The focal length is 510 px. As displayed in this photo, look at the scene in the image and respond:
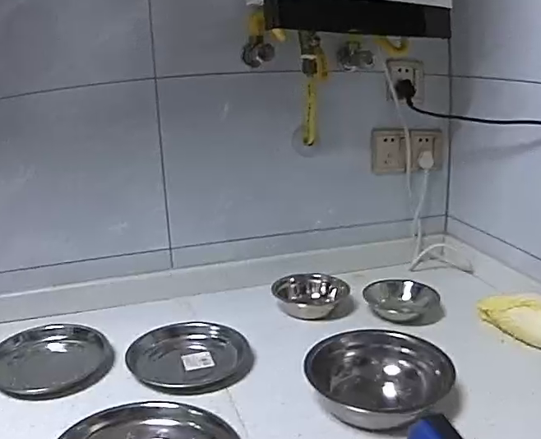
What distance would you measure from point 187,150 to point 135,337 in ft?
1.024

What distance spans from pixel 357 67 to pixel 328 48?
0.066 meters

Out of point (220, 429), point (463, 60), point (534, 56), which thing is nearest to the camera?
point (220, 429)

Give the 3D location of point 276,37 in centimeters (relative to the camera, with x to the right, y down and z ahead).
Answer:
(1.6, -29.4, 77.3)

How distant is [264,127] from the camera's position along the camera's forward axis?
0.840 meters

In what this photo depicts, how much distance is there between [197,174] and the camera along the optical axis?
82.8cm

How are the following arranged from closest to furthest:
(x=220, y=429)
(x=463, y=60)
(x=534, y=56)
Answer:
1. (x=220, y=429)
2. (x=534, y=56)
3. (x=463, y=60)

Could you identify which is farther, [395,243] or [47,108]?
[395,243]

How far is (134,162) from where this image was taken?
0.789 metres

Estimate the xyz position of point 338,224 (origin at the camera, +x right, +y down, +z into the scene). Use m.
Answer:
(0.128, 0.007, 0.938)

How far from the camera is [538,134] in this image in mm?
722

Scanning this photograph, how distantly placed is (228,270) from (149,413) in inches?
15.39

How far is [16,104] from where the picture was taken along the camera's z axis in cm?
70.0

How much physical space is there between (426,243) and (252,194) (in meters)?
0.392

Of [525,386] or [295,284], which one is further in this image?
[295,284]

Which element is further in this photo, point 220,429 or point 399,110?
point 399,110

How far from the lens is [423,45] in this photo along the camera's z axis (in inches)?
34.90

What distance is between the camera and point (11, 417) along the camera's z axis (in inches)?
20.65

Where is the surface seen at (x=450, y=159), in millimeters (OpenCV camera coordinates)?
(367, -126, 971)

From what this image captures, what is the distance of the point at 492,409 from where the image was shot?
0.535m

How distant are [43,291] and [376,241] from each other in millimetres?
629

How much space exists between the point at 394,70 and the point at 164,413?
699 millimetres

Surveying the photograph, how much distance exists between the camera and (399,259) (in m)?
0.990
